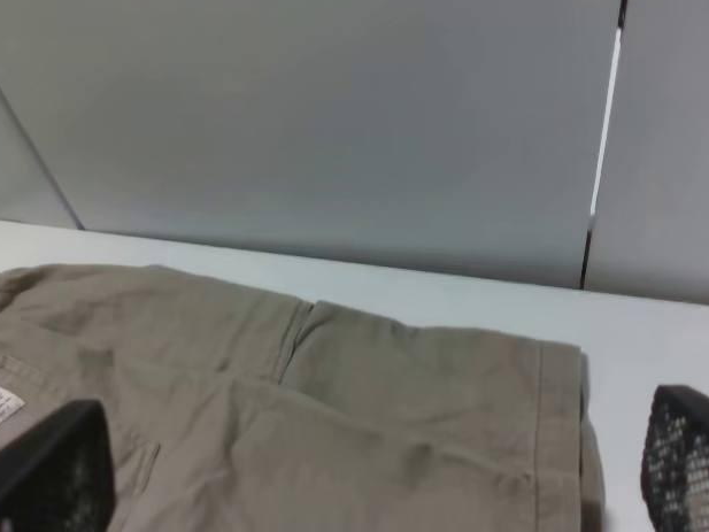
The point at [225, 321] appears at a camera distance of 48.3 cm.
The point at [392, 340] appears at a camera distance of 45.7 cm.
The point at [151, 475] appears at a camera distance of 40.2 cm.
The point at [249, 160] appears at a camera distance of 48.5 cm.
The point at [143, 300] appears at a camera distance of 51.2 cm.
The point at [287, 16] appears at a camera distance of 38.6 cm.
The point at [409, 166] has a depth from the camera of 44.8 cm.
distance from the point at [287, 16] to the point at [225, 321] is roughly 20.6 cm
